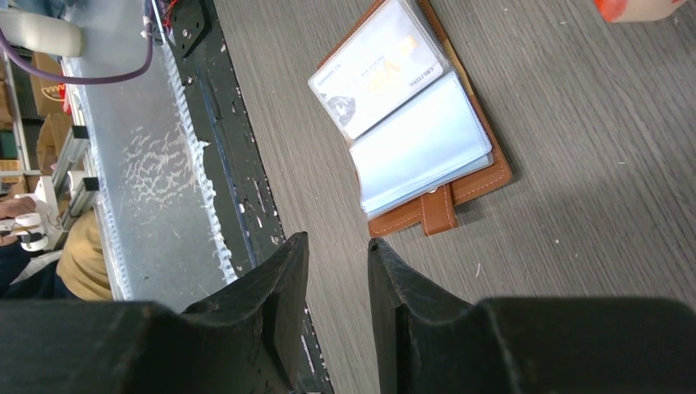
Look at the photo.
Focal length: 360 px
The side of the gripper that the silvery grey credit card at pixel <387, 61> is on is the right.
In the gripper's forward direction, the gap from the tips to the silvery grey credit card at pixel <387, 61> measures 138 mm.
